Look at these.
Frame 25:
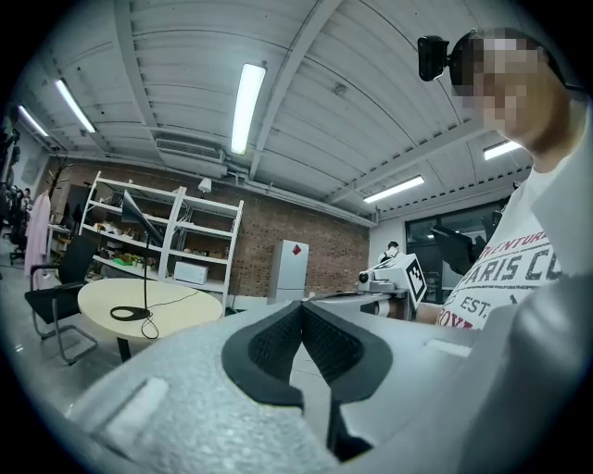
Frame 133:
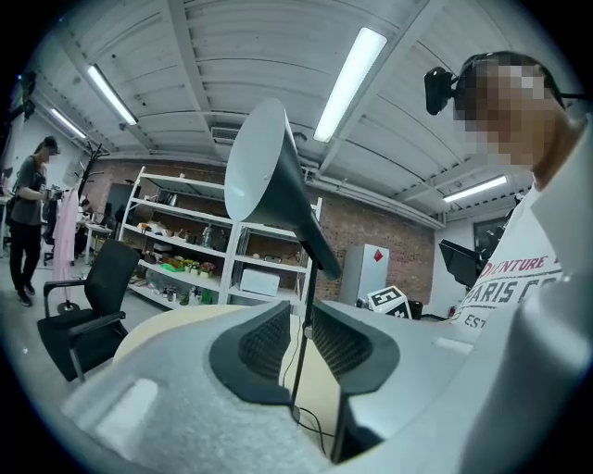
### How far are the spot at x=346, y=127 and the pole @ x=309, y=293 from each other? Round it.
~180 cm

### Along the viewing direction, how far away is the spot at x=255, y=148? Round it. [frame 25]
~199 cm

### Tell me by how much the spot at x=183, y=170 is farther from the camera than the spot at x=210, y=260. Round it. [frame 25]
~37 cm

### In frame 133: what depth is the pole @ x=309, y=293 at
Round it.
~24 cm

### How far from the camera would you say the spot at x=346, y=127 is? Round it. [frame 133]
~133 cm

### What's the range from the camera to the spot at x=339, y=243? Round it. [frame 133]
~251 cm

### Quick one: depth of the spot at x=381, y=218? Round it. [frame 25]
~372 cm

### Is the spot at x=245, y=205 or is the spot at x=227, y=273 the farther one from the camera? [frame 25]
The spot at x=245, y=205

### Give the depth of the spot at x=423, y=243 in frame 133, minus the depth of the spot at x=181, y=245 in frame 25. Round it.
89 cm

